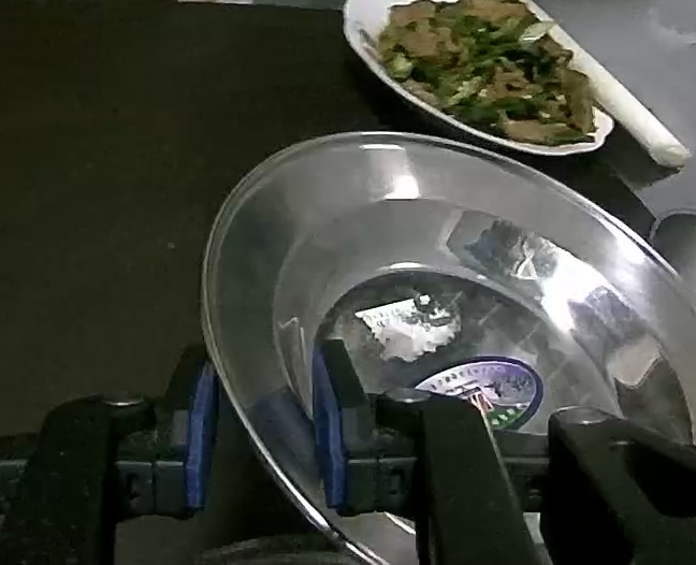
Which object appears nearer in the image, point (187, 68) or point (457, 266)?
point (457, 266)

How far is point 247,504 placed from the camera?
0.28 metres

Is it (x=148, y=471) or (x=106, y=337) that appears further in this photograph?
(x=106, y=337)

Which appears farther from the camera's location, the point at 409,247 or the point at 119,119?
the point at 119,119

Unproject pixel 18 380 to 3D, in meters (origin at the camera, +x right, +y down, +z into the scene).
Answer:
(-0.124, 0.040, 0.288)

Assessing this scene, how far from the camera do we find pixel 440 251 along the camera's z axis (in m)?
0.23

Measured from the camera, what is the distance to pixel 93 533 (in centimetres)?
7.3

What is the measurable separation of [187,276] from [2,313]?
0.09 m

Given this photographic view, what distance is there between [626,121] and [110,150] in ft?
1.12

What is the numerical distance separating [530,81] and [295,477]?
0.41 metres

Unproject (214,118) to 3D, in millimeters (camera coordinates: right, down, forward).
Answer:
(-76, -93, 446)

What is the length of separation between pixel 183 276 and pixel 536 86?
269 mm

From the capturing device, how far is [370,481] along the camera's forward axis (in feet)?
0.35

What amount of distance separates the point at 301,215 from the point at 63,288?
6.33 inches

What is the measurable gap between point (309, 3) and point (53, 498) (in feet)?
2.77

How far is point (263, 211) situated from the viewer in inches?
7.91

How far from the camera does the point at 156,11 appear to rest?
0.51 m

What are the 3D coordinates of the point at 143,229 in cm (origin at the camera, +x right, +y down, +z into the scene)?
(-9.6, -2.4, 36.8)

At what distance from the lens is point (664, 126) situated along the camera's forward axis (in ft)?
1.68

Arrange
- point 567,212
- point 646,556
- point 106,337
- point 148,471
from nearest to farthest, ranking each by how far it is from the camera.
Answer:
point 646,556 → point 148,471 → point 567,212 → point 106,337

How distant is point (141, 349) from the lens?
32.1cm

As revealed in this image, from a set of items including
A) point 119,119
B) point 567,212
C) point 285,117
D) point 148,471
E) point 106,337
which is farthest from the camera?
point 285,117

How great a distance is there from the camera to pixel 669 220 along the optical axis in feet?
1.42
